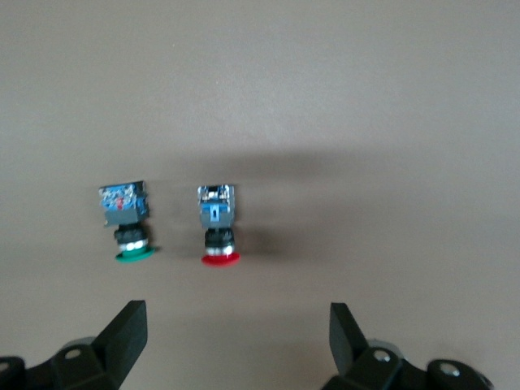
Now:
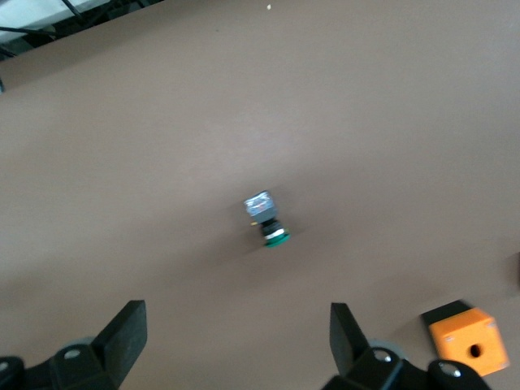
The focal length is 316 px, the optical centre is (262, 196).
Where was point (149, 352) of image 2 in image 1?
out of view
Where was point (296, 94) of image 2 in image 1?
[222, 58]
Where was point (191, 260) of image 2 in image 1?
[22, 240]
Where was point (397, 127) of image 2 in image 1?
[353, 152]
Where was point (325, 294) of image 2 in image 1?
[188, 337]
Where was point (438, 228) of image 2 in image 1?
[361, 305]
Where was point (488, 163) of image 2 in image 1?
[460, 243]
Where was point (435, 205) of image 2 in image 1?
[367, 275]
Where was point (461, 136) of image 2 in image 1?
[437, 195]
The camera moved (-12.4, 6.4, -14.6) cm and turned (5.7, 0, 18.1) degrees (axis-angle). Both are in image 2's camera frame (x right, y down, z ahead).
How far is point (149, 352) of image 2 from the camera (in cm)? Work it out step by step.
Same point in image 1: out of view, so can't triangulate
Depth ≈ 49.2 cm
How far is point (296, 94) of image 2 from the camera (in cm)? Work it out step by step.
Same point in image 1: (222, 58)
Lens distortion: small
Corrected for the turn = (222, 58) rotated by (-5.7, 0, -18.1) degrees = (189, 112)
Parallax in x = 189 - 296 = -107 px
Pixels from centre = 189 - 262 = -73 px
Depth = (focal length × move right - pixels from centre × move ahead) / parallax = (316 × (-12.4) - (-73) × (-14.6)) / (-107) = (-3918.4 - 1065.8) / (-107) = -4984.2 / (-107) = 46.6 cm
